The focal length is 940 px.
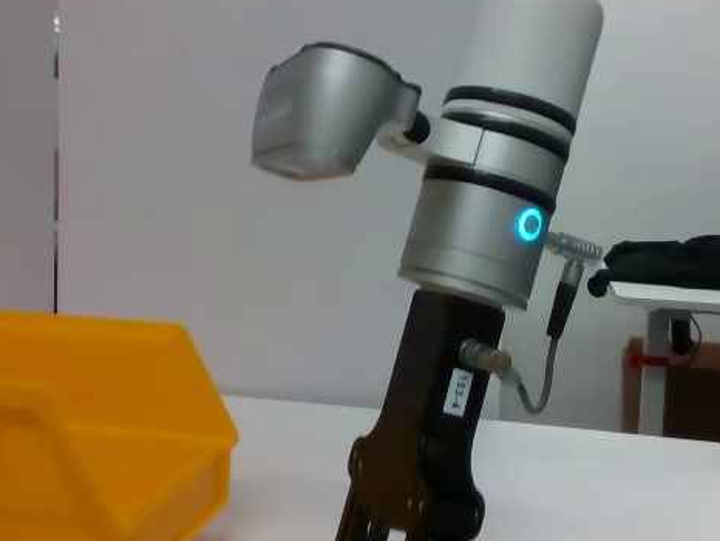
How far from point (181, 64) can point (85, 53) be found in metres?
0.089

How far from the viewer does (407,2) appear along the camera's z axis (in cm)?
78.2

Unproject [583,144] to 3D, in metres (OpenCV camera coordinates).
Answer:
(0.641, -0.362, 2.684)

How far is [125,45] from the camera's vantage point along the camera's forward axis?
83.3 cm

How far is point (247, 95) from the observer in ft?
2.685

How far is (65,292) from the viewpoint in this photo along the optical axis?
87.3 cm

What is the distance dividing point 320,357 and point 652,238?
6.714ft

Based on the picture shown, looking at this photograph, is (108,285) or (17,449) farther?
(108,285)

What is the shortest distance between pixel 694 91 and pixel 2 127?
2242 mm

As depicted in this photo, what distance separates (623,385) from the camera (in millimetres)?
2682

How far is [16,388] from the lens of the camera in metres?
0.399

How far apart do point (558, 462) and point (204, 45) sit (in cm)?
45.7

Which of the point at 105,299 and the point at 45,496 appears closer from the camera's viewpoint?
the point at 45,496

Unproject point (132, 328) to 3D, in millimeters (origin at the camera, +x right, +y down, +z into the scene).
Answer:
(-126, 32, 528)

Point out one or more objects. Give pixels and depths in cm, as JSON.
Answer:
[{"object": "trash can", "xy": [51, 433], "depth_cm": 40.2}]

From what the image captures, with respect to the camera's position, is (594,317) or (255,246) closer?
(255,246)

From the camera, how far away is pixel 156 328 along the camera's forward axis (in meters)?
0.526

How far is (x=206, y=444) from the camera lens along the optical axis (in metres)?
0.521
